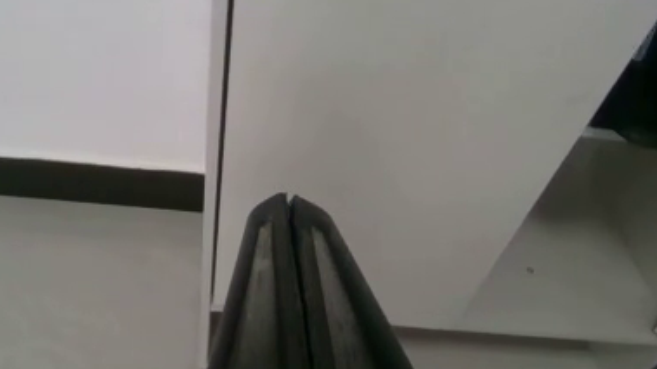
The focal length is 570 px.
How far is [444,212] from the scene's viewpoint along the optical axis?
43.2 cm

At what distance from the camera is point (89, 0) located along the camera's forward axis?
21.75 inches

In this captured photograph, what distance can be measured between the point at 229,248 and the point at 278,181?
79 millimetres

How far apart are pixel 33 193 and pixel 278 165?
17.99 inches

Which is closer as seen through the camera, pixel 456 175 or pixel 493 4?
pixel 493 4

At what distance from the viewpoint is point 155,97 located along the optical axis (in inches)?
24.82

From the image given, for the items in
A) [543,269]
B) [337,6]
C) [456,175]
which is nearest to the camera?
[337,6]

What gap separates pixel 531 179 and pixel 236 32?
0.228 meters

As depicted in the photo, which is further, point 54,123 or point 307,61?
point 54,123

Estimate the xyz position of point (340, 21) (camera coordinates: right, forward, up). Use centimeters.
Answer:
(0.5, 32.5, 8.9)

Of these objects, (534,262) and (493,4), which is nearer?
(493,4)

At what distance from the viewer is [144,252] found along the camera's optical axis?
2.208ft

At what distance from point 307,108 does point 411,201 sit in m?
0.113

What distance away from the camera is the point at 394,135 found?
0.381 metres

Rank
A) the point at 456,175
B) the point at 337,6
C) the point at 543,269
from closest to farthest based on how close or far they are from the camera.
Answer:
the point at 337,6 → the point at 456,175 → the point at 543,269

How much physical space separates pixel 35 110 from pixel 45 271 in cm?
19.2

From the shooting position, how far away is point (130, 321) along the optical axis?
24.00 inches

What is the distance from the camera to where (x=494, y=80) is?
1.178ft

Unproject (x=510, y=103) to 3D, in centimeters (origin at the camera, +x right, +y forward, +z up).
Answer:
(10.9, 37.1, 4.9)

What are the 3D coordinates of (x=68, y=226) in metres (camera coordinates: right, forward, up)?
(-0.333, 0.677, -0.052)

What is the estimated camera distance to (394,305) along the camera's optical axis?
50.9cm

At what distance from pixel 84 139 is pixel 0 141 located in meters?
0.104

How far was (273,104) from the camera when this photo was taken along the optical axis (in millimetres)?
357
